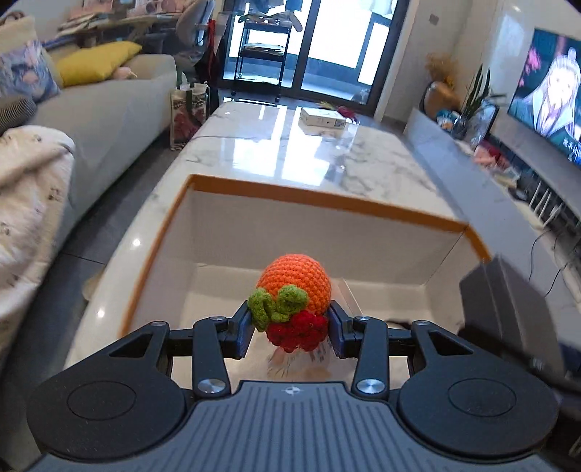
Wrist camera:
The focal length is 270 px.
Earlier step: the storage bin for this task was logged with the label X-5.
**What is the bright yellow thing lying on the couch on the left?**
It is a yellow cushion.

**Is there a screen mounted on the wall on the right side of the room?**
Yes, there is.

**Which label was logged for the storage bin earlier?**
It was X-5.

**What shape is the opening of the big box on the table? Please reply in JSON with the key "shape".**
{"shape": "rectangular"}

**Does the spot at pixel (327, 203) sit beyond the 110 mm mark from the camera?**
yep

